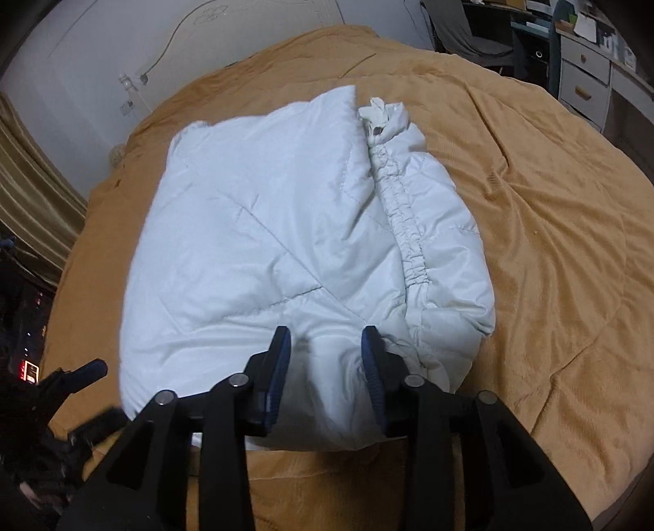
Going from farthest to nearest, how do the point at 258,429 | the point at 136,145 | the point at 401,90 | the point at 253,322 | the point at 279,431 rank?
the point at 136,145 > the point at 401,90 > the point at 253,322 > the point at 279,431 > the point at 258,429

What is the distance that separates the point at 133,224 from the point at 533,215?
68.7cm

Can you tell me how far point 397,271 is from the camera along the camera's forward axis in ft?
0.415

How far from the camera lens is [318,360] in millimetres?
110

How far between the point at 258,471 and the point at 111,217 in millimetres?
773

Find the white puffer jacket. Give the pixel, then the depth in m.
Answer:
(286, 229), 0.148 m

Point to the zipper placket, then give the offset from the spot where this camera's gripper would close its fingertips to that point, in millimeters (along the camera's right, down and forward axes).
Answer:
(403, 229), offset (44, -59, 8)

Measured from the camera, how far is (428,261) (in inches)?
4.99

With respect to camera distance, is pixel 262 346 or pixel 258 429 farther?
pixel 262 346

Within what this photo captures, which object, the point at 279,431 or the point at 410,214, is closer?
the point at 279,431

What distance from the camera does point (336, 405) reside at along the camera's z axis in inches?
3.89

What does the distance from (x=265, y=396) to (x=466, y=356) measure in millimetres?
97

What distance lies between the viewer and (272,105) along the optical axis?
49.9 cm

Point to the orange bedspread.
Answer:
(552,204)

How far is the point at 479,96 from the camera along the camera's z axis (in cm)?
27.2

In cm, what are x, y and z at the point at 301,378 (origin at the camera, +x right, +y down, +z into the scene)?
(-1.0, 5.1, 10.6)

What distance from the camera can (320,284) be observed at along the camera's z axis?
0.132 meters

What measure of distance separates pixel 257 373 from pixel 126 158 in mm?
1347

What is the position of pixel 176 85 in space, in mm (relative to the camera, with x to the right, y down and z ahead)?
(-953, -1180, 1080)

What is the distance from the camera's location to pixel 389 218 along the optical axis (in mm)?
143
